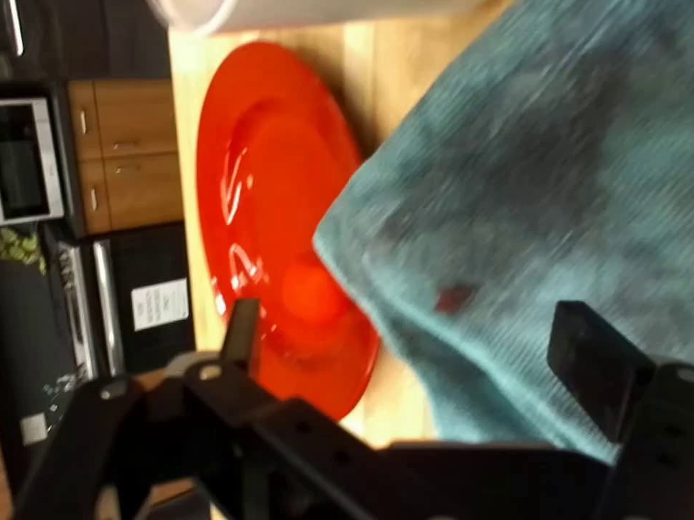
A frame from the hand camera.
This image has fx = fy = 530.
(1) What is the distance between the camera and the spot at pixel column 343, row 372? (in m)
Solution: About 0.329 m from the camera.
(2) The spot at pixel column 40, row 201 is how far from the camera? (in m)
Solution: Depth: 2.393 m.
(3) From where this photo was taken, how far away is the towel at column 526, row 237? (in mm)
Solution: Approximately 165 mm.
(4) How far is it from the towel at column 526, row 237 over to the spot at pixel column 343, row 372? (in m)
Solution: About 0.190 m apart.
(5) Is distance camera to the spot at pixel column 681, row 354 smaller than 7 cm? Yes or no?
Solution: No.
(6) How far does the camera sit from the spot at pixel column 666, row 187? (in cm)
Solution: Maybe 15.0 cm.
